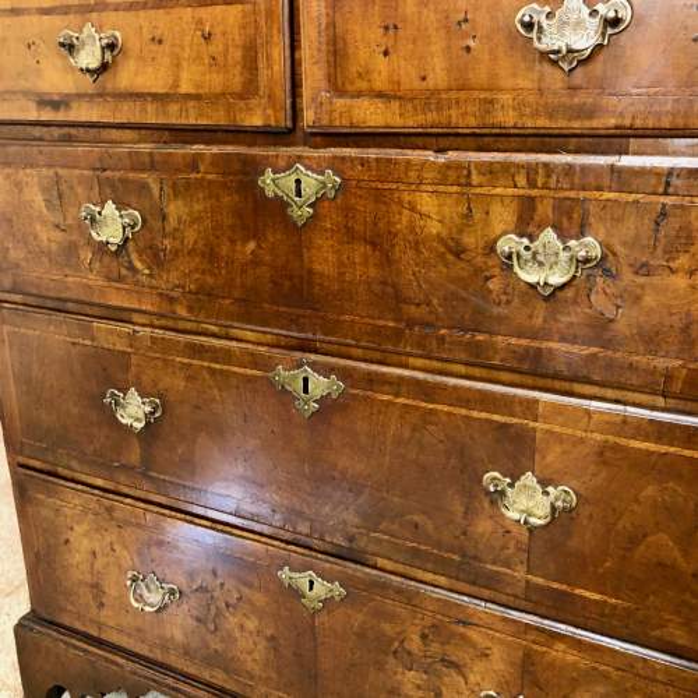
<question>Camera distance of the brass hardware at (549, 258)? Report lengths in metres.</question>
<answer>1.144 m</answer>
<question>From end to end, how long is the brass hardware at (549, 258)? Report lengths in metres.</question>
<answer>0.090 m</answer>
